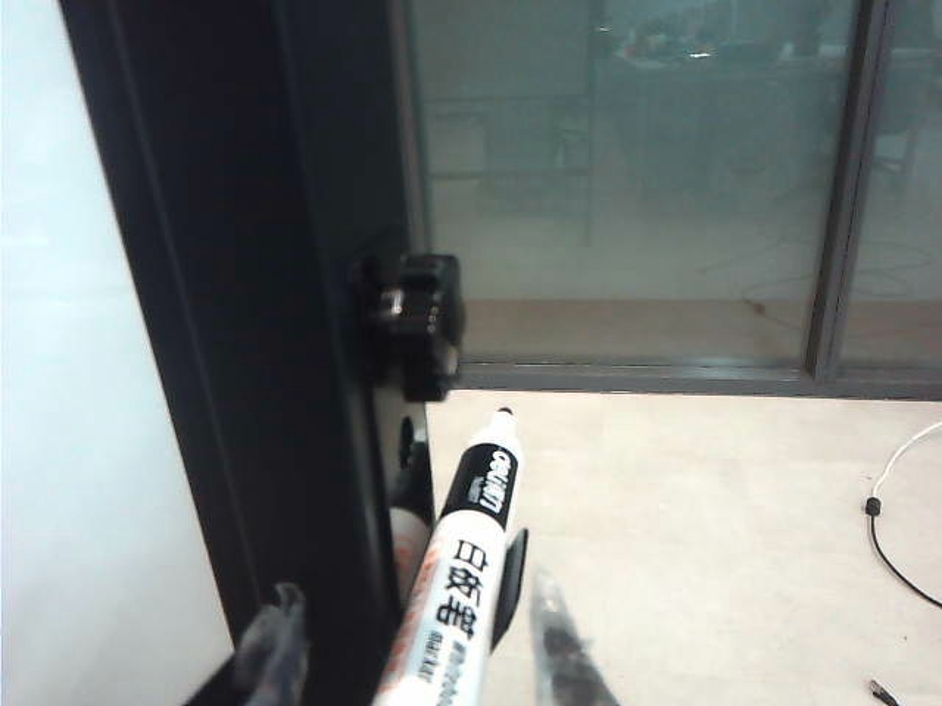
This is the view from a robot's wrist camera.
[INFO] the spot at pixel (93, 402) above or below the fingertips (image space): above
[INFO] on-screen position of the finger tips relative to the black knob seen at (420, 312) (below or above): below
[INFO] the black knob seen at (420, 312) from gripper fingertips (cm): 4.3
